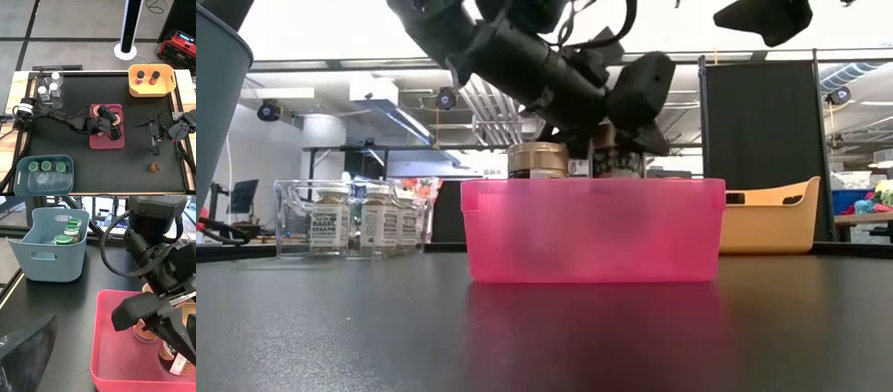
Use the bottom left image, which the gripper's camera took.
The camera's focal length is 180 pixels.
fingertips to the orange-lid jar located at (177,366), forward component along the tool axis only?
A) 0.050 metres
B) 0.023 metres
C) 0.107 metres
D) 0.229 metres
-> C
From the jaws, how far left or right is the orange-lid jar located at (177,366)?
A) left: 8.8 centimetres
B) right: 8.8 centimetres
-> B
